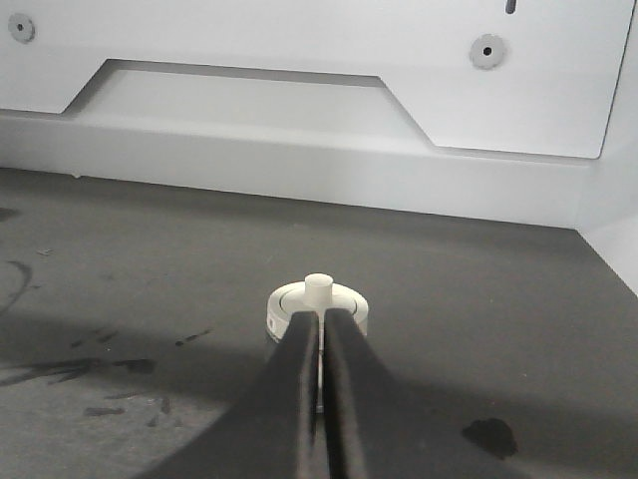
the surface at (238, 389) depth value = 42cm.
the knob @ (318, 287) depth value = 38cm.
the surface at (578, 78) depth = 79cm.
range delta the surface at (87, 279) minus the small label @ (272, 323) = 21cm.
the surface at (24, 173) camera range = 106cm.
